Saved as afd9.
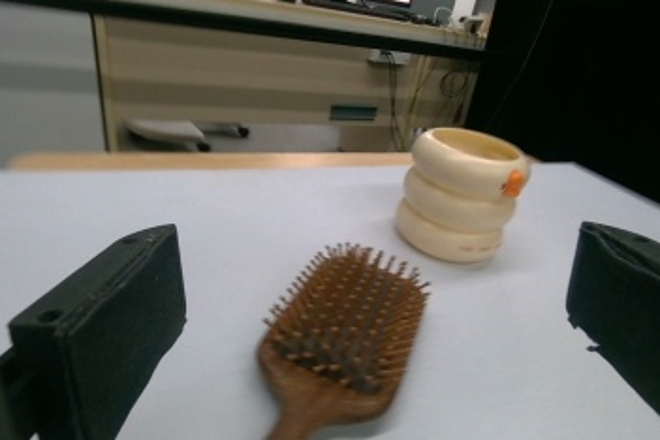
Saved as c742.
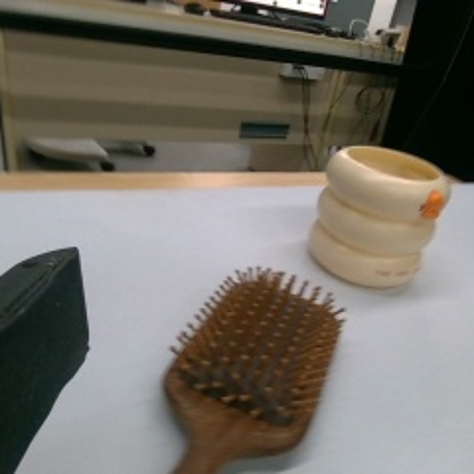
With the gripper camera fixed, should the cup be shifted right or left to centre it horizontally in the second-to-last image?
left
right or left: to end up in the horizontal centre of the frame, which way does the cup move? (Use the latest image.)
left
